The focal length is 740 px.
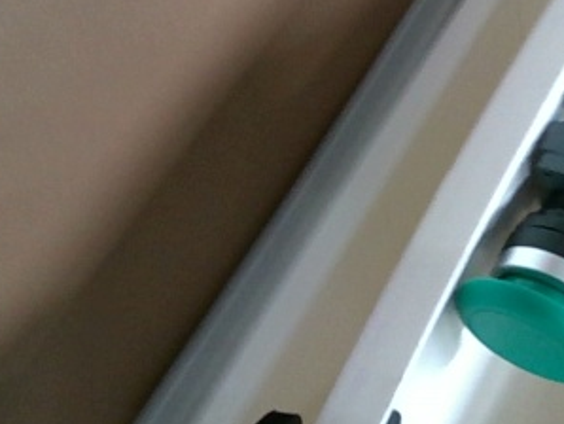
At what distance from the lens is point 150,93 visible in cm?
18.2

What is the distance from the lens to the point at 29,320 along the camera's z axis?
18.5 cm

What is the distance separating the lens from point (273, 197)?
24.0 centimetres

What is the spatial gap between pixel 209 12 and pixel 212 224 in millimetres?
65

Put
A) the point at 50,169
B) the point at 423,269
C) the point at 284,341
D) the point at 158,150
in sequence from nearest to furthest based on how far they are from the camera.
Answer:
the point at 423,269 < the point at 50,169 < the point at 158,150 < the point at 284,341

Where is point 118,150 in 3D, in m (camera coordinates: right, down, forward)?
(-0.039, -0.015, 0.182)

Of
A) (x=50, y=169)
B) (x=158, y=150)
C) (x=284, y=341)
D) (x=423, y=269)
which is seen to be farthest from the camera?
(x=284, y=341)

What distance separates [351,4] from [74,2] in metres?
0.10

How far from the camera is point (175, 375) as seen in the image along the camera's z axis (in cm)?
23.2

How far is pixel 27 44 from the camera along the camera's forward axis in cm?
15.3

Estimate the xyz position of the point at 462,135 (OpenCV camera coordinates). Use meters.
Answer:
(0.059, -0.025, 0.232)

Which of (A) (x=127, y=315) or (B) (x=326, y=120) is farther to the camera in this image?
(B) (x=326, y=120)

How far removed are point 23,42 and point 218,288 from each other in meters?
0.11

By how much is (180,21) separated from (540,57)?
0.09 metres

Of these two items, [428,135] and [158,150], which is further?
[428,135]

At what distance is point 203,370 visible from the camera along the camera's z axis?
0.23m

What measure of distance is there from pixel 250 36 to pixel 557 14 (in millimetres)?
84

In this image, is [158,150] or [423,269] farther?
[158,150]

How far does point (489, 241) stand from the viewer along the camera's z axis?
163 mm

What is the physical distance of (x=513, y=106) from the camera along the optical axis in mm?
148

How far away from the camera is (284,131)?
229mm

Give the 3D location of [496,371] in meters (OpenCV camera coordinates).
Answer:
(0.069, 0.052, 0.233)

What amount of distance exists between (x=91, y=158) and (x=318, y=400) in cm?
9.6
